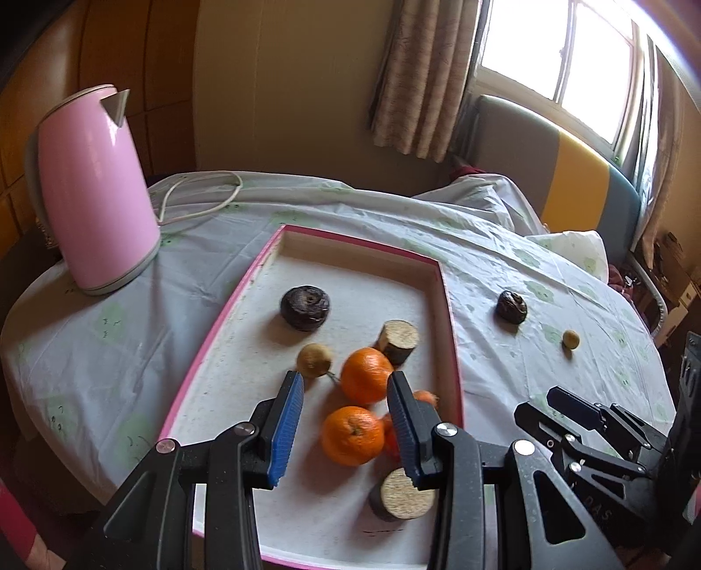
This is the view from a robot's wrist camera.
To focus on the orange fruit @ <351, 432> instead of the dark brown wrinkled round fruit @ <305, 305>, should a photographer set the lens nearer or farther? Nearer.
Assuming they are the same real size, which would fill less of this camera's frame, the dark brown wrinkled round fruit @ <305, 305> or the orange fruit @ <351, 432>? The dark brown wrinkled round fruit.
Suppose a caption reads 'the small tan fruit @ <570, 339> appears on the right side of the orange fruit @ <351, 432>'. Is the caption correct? Yes.
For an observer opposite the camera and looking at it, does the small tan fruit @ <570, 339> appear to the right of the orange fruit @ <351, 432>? No.
